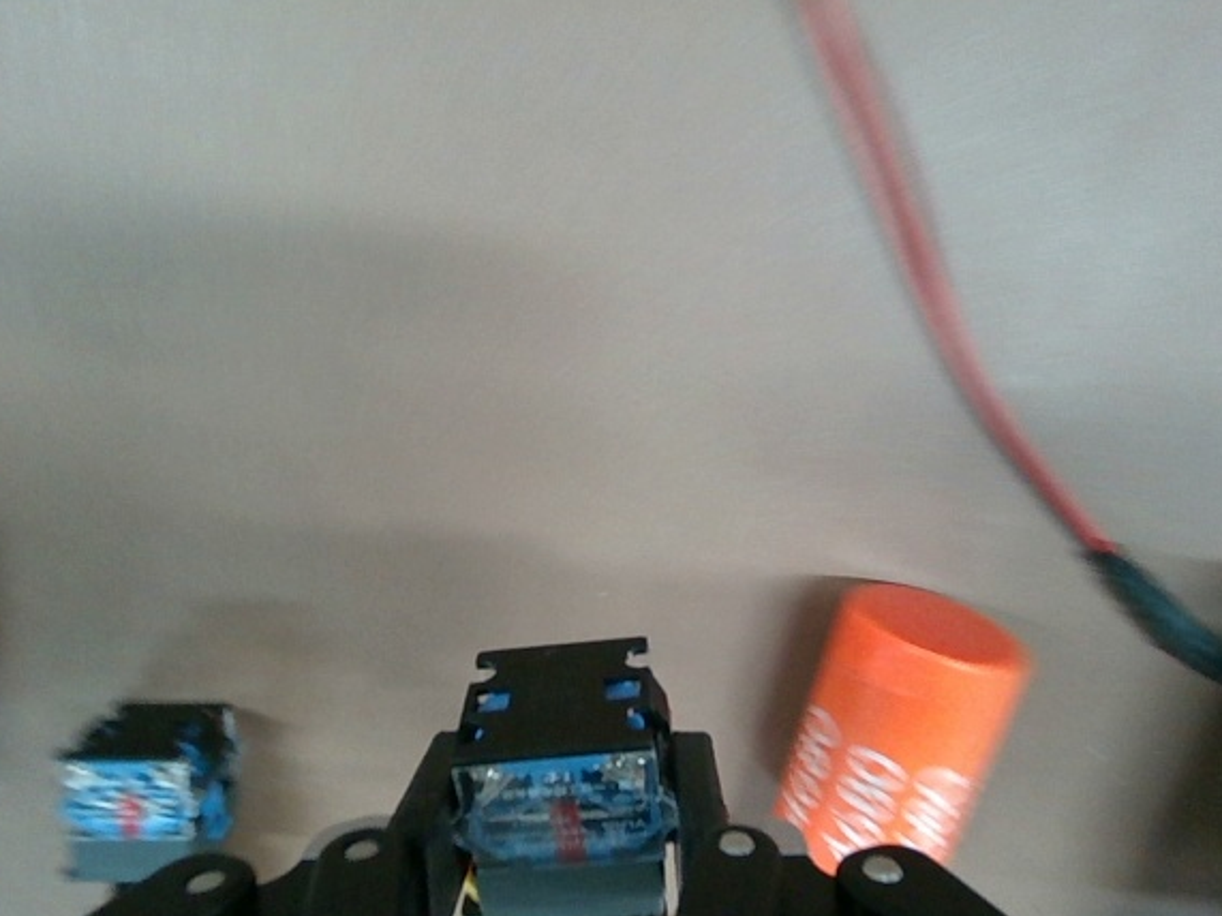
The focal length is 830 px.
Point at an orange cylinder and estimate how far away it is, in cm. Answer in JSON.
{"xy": [921, 681], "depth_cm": 20.1}
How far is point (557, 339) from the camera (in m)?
0.214
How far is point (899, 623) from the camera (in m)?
0.211
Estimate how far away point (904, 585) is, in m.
0.236
